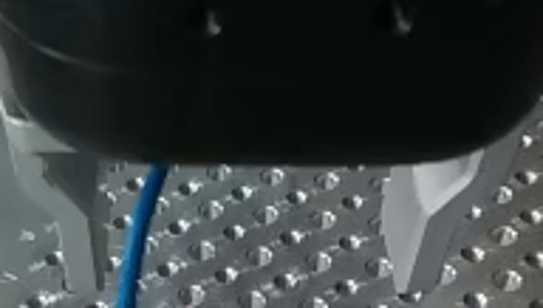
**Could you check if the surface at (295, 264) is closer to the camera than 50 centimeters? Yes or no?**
Yes

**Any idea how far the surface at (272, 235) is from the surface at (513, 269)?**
80 millimeters

